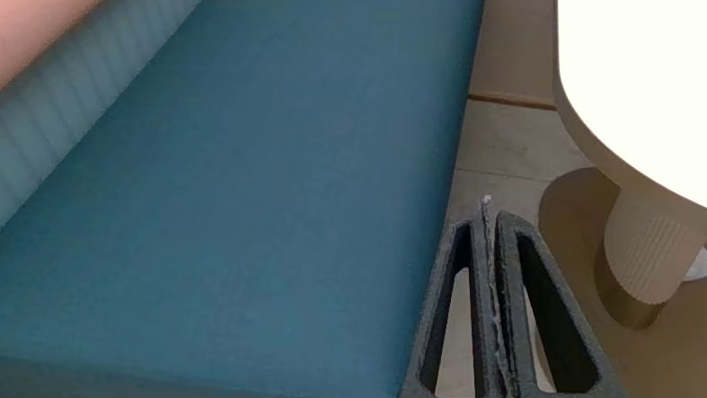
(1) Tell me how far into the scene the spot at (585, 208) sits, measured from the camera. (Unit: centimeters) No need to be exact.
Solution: Around 135 centimeters.
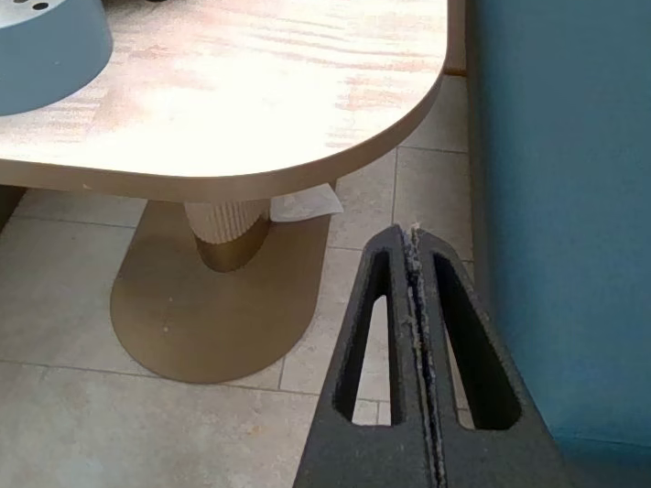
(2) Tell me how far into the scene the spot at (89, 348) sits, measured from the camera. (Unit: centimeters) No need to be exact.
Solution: Around 101 centimeters.
